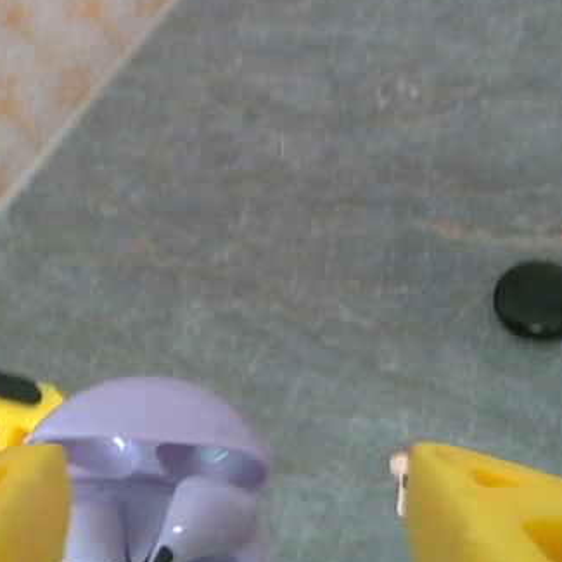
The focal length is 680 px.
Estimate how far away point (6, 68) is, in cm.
68.9
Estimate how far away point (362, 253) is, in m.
0.469
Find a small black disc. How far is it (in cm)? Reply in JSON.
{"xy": [536, 294], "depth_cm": 38.7}
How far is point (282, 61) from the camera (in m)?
0.597
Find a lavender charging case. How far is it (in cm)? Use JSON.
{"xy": [134, 436], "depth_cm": 12.2}
